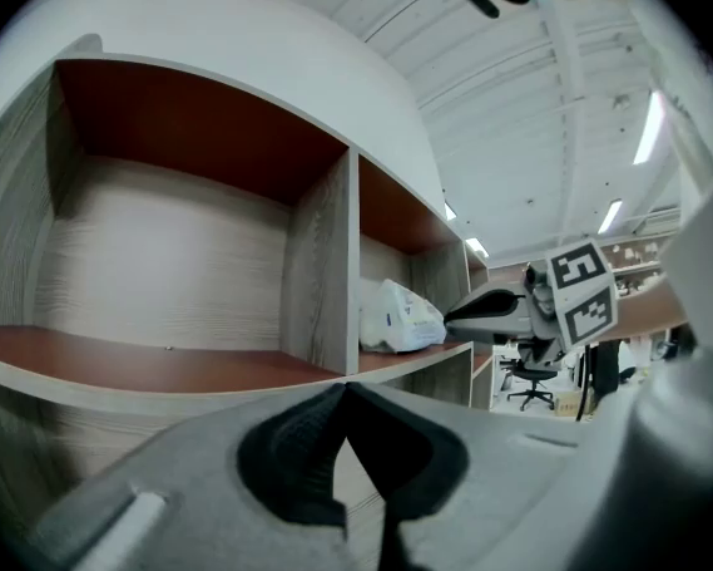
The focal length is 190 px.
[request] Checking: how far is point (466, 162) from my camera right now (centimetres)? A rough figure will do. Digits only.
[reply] 184
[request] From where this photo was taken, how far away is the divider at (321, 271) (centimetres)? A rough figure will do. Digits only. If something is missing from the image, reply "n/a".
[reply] 16
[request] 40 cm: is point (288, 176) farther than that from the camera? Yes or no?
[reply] no
